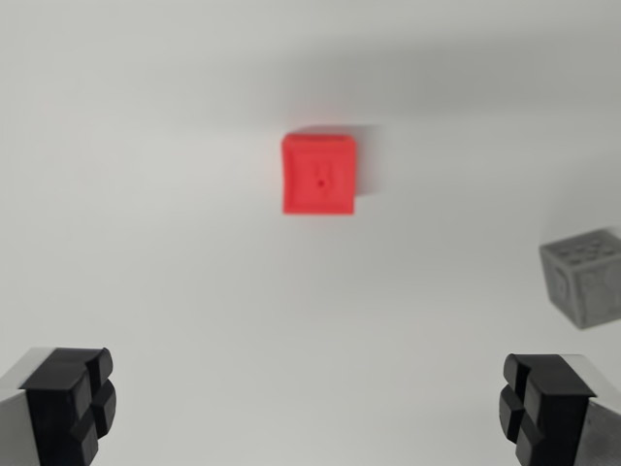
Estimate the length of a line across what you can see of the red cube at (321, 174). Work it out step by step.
Actual size ~ 5.1 cm
Edge pixels: (283, 174), (354, 174)
Apparent size = 354 - 283 = 71 px
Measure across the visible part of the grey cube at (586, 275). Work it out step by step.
Actual size ~ 7.4 cm
Edge pixels: (578, 236), (596, 324)
Apparent size = sqrt((596 - 578)**2 + (324 - 236)**2) = 90 px
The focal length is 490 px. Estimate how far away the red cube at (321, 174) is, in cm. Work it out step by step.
Distance from the camera = focal length * actual size / apparent size = 490 * 5.1 / 71 = 35.2 cm
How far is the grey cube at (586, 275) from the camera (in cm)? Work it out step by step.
Distance from the camera = focal length * actual size / apparent size = 490 * 7.4 / 90 = 40.3 cm
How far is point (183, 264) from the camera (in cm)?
43.2
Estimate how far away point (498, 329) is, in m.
0.447
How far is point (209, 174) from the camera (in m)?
0.408
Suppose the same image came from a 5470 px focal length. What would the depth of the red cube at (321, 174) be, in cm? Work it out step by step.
Distance from the camera = focal length * actual size / apparent size = 5470 * 5.1 / 71 = 392.9 cm
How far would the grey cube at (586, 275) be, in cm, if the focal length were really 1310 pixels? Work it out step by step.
Distance from the camera = focal length * actual size / apparent size = 1310 * 7.4 / 90 = 107.7 cm
